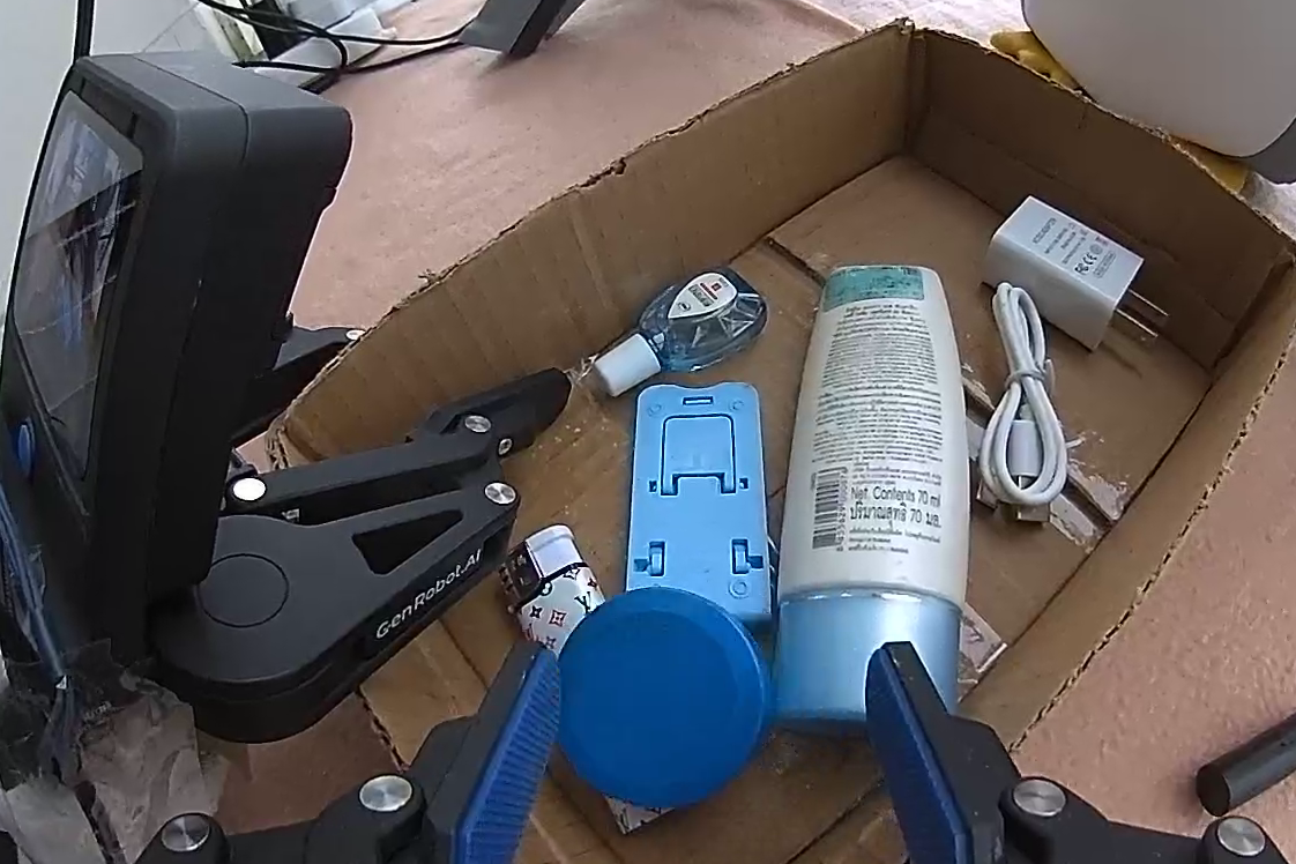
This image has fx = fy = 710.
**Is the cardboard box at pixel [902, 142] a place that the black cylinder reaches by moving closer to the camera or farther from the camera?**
farther

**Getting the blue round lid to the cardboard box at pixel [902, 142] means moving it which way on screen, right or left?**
right

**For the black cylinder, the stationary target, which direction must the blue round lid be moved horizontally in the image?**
right

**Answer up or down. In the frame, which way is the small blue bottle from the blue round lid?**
up

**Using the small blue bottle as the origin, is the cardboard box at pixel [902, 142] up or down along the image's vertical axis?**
up

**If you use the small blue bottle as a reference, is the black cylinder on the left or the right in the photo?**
right

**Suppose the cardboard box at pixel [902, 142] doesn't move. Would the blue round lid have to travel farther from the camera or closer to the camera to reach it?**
farther

